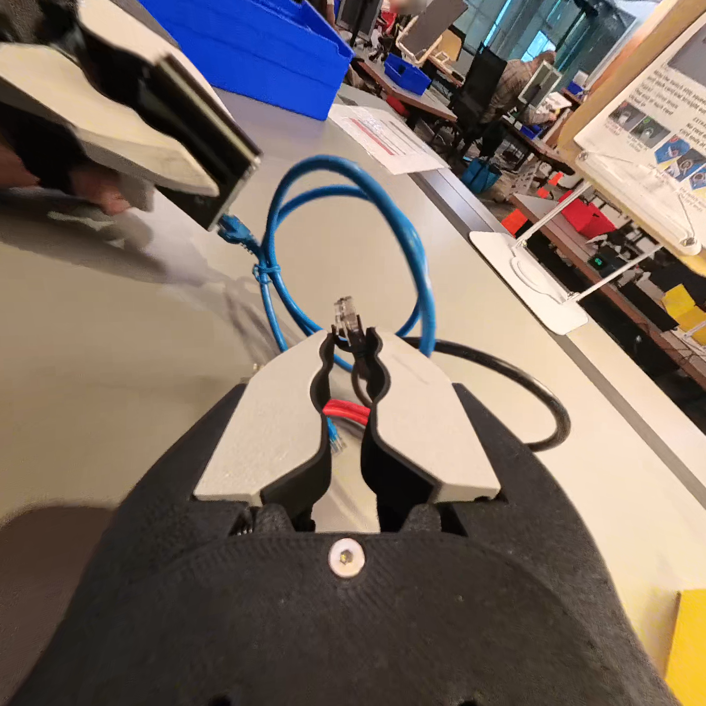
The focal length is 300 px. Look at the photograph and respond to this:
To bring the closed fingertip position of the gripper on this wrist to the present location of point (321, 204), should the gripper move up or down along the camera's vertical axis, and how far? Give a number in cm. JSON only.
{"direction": "up", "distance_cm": 17.8}

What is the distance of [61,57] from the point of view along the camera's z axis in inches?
5.17

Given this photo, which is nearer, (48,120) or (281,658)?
(281,658)

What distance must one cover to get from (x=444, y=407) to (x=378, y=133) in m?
0.72

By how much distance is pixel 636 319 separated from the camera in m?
1.28

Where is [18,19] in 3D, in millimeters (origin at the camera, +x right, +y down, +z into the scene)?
(-148, -148, 132)

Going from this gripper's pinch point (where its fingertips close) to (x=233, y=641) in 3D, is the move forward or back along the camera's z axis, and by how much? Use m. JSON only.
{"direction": "back", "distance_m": 0.103}

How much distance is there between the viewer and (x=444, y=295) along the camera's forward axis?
0.38m

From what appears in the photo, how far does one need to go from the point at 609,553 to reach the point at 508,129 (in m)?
4.38

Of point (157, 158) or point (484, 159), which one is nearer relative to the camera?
point (157, 158)

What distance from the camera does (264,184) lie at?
34.4 centimetres

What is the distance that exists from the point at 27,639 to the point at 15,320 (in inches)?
6.03

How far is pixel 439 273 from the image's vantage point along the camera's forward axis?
0.40 meters

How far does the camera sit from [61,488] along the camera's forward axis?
13.8cm

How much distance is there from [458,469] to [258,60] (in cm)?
58.0

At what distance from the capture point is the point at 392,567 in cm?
4.9

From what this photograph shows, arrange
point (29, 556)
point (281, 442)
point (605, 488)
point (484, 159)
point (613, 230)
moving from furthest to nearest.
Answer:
point (484, 159) > point (613, 230) > point (605, 488) > point (29, 556) > point (281, 442)

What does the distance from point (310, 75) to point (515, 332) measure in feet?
1.61

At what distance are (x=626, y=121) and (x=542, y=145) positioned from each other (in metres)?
4.24

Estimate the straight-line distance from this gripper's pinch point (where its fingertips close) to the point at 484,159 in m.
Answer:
4.37

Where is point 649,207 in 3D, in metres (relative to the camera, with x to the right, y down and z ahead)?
(0.405, -0.199, 0.405)

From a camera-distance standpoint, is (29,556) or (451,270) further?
(451,270)

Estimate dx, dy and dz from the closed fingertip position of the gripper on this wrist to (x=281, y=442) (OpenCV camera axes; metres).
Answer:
(-0.017, 0.031, -0.069)

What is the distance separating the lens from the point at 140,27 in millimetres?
149

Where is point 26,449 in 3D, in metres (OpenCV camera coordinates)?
(-0.154, 0.045, 0.140)

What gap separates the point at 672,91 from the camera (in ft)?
1.30

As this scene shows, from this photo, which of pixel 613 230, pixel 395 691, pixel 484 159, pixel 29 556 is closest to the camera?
pixel 395 691
